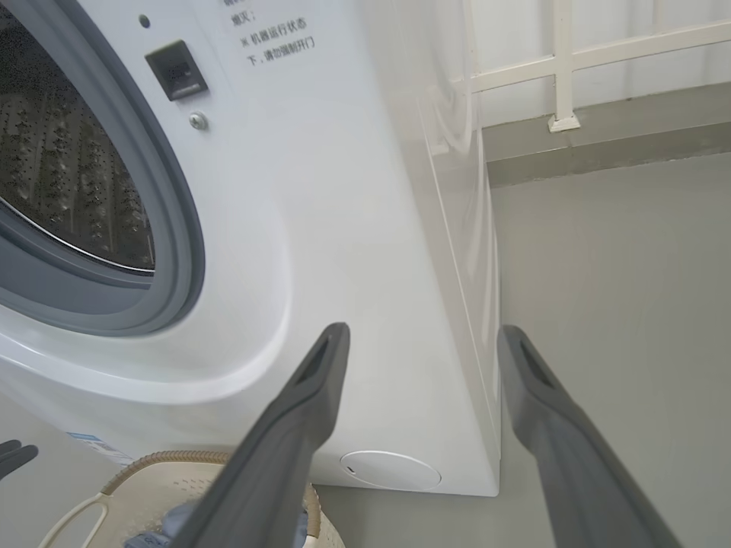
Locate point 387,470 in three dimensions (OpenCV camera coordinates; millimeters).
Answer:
(23, 200, 377)

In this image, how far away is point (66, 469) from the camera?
0.672 m

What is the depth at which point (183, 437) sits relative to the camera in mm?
444

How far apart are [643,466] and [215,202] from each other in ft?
1.551

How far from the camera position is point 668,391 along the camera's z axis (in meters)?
0.407

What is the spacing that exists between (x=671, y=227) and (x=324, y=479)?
0.699 m

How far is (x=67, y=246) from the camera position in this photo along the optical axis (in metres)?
0.418

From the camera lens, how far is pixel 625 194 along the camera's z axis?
28.52 inches

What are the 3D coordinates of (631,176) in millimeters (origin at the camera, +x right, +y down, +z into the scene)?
(591, -216, 764)

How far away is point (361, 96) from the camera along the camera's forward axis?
0.143 metres

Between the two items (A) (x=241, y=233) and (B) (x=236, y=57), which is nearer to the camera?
(B) (x=236, y=57)

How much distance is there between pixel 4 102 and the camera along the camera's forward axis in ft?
1.426

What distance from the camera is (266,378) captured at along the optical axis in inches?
12.04

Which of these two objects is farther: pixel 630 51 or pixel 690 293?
pixel 630 51

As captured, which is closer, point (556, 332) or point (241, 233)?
point (241, 233)

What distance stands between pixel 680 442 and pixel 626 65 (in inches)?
33.81

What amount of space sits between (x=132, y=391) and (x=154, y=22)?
359 millimetres

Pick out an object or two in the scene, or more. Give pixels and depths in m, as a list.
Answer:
- white railing [563,62]: 0.749 m
